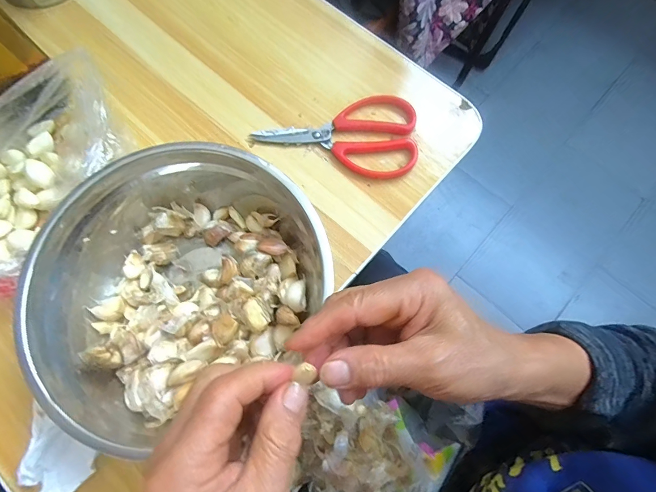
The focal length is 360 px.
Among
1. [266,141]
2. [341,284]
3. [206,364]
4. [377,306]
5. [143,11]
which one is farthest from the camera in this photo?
[143,11]

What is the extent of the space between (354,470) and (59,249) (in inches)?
13.57

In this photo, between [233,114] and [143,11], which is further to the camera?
[143,11]

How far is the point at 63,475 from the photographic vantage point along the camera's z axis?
31.4 centimetres

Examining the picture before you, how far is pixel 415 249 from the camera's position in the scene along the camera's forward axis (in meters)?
1.13

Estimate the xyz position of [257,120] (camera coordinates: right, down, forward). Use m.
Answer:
(-0.083, -0.147, 0.417)

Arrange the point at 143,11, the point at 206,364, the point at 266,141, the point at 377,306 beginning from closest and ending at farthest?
the point at 377,306, the point at 206,364, the point at 266,141, the point at 143,11

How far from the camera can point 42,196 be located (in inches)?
14.76

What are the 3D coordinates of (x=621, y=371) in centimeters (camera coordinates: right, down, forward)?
(20.6, 8.8, 25.1)

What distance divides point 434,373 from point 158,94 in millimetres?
434

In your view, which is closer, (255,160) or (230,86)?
(255,160)

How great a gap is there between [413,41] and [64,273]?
0.92 metres

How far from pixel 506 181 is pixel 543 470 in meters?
1.04

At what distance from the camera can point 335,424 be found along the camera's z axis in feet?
1.22

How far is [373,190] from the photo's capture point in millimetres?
390

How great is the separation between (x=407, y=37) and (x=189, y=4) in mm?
604

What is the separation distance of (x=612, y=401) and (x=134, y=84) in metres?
0.56

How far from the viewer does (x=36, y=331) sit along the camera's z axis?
11.46 inches

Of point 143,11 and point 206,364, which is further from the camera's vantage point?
point 143,11

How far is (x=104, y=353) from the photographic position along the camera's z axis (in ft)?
1.02

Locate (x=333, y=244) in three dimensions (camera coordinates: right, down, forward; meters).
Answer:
(0.005, -0.002, 0.378)

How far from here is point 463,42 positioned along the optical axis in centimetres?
113.9

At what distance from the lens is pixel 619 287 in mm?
1084
